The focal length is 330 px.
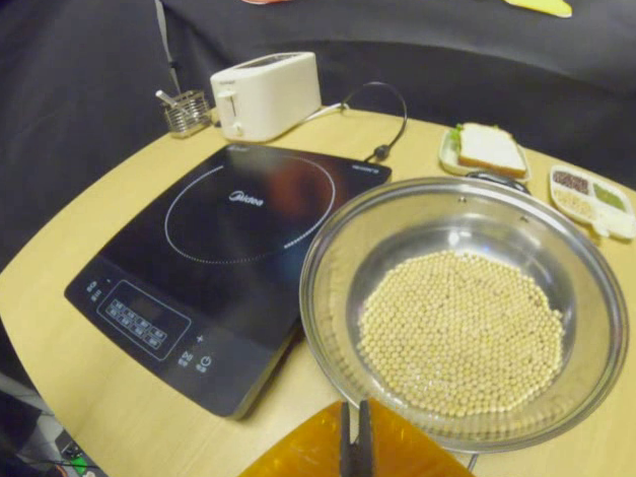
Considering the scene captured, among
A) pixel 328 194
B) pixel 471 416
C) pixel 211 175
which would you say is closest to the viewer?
pixel 471 416

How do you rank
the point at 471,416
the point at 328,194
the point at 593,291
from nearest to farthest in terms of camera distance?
the point at 471,416, the point at 593,291, the point at 328,194

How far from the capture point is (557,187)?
1.334ft

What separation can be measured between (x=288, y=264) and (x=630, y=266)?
1.465 feet

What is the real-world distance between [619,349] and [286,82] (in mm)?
636

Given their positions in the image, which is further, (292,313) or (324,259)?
(324,259)

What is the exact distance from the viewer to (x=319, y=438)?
9.8cm

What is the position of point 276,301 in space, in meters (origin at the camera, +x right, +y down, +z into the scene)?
(-0.033, 0.055, 0.249)

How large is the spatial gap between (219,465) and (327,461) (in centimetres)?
17.7

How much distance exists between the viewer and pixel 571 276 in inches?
9.68

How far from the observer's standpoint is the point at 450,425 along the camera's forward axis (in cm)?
17.9

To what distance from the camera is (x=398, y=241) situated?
31.4 cm

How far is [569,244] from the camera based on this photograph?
0.833ft

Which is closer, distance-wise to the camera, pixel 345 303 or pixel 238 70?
pixel 345 303

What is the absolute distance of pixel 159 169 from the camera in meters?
0.534

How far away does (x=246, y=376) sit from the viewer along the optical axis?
0.201m

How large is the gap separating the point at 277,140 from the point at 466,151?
1.103 feet

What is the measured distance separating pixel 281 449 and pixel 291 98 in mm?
613

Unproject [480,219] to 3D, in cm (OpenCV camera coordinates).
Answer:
(16.7, -2.6, 30.9)

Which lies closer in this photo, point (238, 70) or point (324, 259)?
point (324, 259)

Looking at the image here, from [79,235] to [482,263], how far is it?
0.564 meters

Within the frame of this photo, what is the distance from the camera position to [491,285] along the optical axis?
0.915 feet

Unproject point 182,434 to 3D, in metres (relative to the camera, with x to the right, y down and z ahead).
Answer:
(-0.120, 0.179, 0.209)
